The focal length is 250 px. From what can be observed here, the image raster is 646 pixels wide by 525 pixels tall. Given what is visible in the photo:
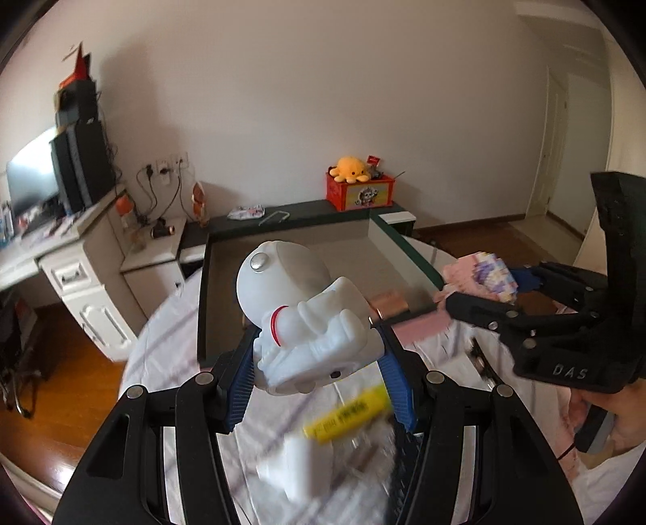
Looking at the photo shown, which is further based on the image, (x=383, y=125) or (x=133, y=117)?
(x=383, y=125)

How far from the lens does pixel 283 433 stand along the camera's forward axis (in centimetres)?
18.6

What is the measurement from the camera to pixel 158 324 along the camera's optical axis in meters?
0.28

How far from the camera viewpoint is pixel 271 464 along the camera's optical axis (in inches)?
5.62

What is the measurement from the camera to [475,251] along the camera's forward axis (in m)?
1.72

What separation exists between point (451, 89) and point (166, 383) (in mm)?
1955

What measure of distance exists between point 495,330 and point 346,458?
6.24 inches

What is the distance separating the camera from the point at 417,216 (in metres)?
1.71

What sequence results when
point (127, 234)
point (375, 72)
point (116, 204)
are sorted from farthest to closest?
point (375, 72), point (127, 234), point (116, 204)

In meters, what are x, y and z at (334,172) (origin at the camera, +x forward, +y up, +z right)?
(1.189, 0.468, 0.088)

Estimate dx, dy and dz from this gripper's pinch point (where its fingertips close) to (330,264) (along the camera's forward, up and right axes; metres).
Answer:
(0.255, 0.037, 0.022)

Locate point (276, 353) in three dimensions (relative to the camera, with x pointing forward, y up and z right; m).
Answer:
(0.092, -0.034, -0.016)

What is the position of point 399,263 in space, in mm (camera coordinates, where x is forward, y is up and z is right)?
(358, 3, 124)

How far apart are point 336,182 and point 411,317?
3.536ft

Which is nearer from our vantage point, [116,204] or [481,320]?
[481,320]

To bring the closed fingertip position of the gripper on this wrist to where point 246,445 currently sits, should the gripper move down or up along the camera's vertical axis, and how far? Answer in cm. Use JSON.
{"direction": "down", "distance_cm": 12.5}

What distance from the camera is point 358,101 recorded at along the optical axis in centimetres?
111.4

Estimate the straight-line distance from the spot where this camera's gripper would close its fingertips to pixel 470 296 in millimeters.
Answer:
98

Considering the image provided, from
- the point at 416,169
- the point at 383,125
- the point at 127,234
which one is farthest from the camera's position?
the point at 416,169

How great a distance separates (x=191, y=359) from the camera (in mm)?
244

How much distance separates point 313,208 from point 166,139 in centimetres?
84.7

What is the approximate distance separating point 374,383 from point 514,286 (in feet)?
0.54

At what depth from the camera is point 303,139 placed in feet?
3.81

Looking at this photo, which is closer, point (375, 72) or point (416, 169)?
point (375, 72)

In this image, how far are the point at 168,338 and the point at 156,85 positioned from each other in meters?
1.18

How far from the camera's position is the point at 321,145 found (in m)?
1.21

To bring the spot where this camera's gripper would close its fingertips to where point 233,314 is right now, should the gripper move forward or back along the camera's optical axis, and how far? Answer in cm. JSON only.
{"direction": "forward", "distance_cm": 15.8}
